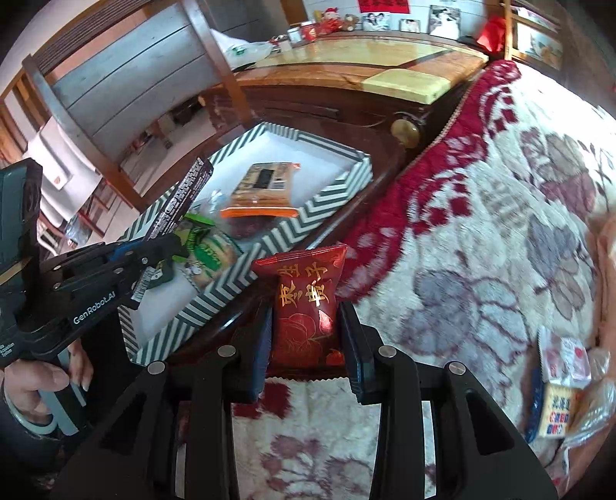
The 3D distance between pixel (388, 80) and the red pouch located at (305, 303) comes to 53.9 cm.
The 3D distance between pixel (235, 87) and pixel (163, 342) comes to 49.3 cm.
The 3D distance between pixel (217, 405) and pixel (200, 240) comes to 20.4 cm.
